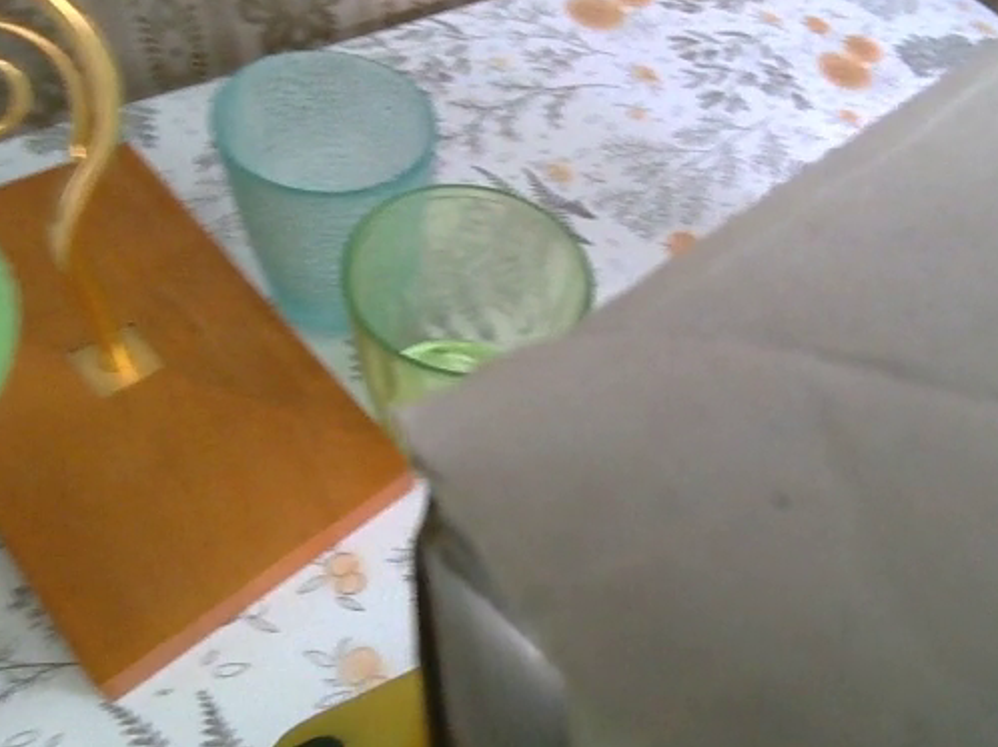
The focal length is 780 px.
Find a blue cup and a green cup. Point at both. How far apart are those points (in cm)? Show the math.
Blue cup: at (323, 133), depth ≈ 31.3 cm
Green cup: at (459, 273), depth ≈ 30.7 cm
Offset in the image plane ≈ 8.0 cm
Depth offset = 31.3 - 30.7 = 0.6 cm
Straight-line distance = √(offset in the image plane² + depth offset²) = √(8.0² + 0.6²) = 8.0 cm
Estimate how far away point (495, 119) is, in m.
0.444
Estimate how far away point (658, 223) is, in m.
0.425
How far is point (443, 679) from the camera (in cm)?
7.3
